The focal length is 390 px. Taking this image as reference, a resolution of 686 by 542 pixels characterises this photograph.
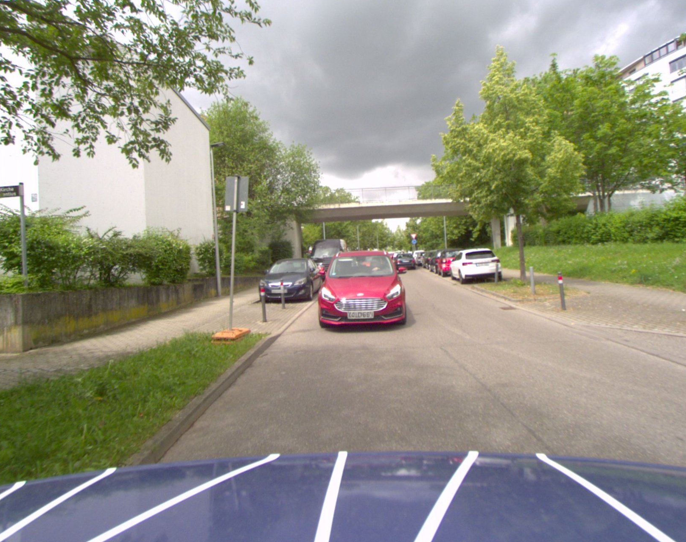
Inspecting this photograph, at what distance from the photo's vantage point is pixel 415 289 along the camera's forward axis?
673 inches

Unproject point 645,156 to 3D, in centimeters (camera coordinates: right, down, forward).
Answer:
(1364, -516, 1724)

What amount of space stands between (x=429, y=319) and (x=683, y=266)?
7700 millimetres

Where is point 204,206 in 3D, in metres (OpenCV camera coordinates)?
(-6.60, -3.07, 18.36)

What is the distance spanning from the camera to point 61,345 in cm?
748

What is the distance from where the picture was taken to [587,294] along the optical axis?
11.4m

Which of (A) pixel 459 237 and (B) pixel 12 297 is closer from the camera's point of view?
(B) pixel 12 297

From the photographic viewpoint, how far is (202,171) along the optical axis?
1827cm

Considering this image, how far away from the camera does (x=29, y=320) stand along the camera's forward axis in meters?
6.81

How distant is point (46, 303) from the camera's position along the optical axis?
7207 millimetres

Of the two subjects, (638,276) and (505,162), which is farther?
(638,276)

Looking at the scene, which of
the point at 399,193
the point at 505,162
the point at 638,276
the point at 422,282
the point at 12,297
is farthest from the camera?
the point at 399,193

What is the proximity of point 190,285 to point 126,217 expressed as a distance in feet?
11.7

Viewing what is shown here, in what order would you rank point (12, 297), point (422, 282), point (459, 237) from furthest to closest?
point (459, 237)
point (422, 282)
point (12, 297)

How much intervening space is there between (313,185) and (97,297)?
2140 cm

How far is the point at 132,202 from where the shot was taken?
12294 millimetres

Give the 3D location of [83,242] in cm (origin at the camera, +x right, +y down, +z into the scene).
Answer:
(-600, -67, 895)

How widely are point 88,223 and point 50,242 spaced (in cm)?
349

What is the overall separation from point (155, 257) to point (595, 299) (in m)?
11.9

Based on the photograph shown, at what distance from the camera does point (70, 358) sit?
22.1ft

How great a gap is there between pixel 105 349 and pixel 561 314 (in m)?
9.76

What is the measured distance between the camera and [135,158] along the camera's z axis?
14.3 feet

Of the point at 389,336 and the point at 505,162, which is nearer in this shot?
the point at 389,336
